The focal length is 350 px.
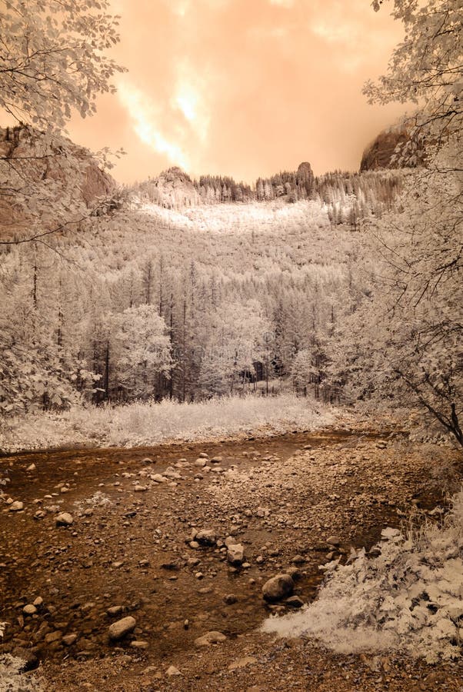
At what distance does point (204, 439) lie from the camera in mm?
17969

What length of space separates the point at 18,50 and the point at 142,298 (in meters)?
40.7

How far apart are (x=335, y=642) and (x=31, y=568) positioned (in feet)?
18.9

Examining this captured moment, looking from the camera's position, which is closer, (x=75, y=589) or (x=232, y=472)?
(x=75, y=589)

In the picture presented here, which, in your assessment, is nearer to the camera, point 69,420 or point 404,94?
point 404,94

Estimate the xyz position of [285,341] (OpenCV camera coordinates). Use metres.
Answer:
(8.93, -0.70, 58.03)

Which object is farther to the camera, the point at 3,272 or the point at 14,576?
the point at 14,576

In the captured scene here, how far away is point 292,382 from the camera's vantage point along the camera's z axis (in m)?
53.0

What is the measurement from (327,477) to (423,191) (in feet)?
29.3

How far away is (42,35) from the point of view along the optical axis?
11.9 ft

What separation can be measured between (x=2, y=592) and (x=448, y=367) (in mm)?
8795

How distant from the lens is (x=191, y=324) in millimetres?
44469

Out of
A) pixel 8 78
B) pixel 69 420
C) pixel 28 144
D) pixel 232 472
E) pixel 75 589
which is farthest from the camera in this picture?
pixel 69 420

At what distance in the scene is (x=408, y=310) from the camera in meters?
5.37

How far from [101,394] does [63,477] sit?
31.0 metres

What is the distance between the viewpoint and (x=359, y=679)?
10.3 ft

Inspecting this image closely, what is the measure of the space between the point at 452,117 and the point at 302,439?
51.4 feet

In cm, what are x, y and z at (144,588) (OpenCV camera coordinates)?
(-153, 425, 617)

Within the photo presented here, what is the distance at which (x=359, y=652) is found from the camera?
11.7 ft

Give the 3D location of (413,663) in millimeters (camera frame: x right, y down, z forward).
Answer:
(1634, 2851, 3166)

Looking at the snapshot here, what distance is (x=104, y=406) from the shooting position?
1078 inches

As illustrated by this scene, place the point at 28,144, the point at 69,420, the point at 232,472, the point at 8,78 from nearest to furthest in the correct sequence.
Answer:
the point at 8,78, the point at 28,144, the point at 232,472, the point at 69,420

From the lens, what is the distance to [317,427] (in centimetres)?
2089
